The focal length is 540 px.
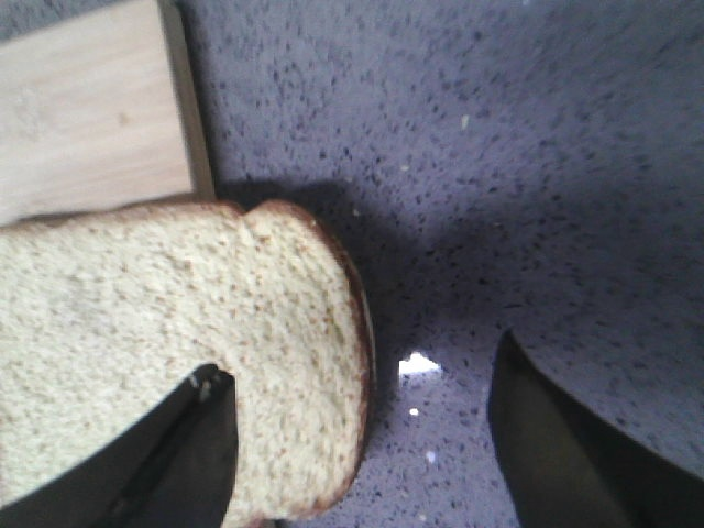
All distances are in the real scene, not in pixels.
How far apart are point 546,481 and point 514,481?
16mm

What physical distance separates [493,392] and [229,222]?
10.6 cm

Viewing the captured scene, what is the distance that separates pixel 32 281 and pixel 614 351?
0.208m

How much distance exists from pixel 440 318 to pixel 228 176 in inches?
3.87

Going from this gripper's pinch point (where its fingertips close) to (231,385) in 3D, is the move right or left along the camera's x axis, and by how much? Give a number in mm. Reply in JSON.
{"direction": "left", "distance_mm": 28}

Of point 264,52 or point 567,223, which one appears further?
point 264,52

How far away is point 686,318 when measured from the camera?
0.174 m

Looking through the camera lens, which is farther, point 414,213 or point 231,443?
point 414,213

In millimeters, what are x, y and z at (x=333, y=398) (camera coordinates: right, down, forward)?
(-5, 48, 176)

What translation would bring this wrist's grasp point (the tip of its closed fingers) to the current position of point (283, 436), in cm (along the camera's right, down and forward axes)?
(-2.5, 3.0, 6.5)

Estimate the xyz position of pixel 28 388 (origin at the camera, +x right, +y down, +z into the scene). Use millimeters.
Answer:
(-125, 54, 213)

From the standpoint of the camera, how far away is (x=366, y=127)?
0.198 metres

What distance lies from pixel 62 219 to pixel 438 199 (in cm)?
14.7

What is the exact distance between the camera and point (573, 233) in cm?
18.2

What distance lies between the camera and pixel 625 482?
0.069 meters

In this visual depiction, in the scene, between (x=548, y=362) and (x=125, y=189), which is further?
(x=125, y=189)

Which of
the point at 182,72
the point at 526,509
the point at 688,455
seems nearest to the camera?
the point at 526,509

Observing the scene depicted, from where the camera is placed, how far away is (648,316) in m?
0.177

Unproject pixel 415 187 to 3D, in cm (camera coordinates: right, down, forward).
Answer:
(2.4, -2.3, 19.5)

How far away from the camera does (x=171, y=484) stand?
82 millimetres

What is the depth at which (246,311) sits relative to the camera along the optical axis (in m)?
0.183

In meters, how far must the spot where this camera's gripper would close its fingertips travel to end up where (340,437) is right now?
0.066

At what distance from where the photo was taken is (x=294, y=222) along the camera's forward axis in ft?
0.576

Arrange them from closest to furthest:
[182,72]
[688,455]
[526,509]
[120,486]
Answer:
[120,486] < [526,509] < [688,455] < [182,72]

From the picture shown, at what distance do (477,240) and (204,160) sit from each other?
0.107 meters

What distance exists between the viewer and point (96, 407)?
8.02 inches

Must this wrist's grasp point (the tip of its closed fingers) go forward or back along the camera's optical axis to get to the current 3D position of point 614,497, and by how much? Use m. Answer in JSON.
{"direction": "back", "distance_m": 0.051}
